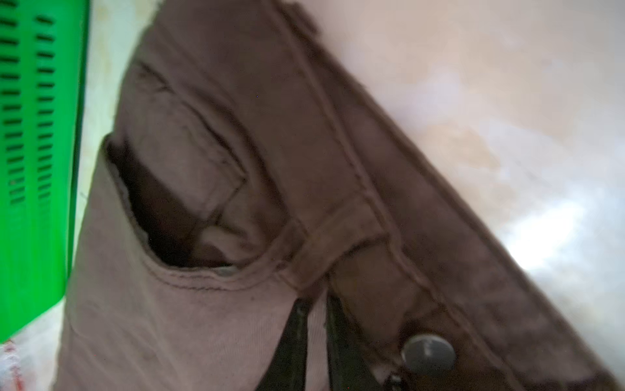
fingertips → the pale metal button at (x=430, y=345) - 4.4 centimeters
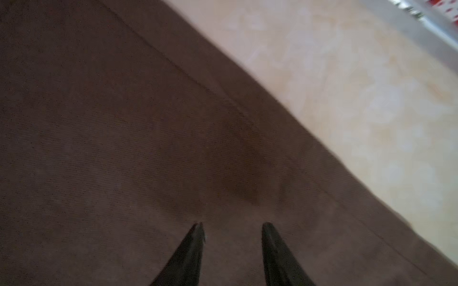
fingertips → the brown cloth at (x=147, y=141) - 7.7 centimeters
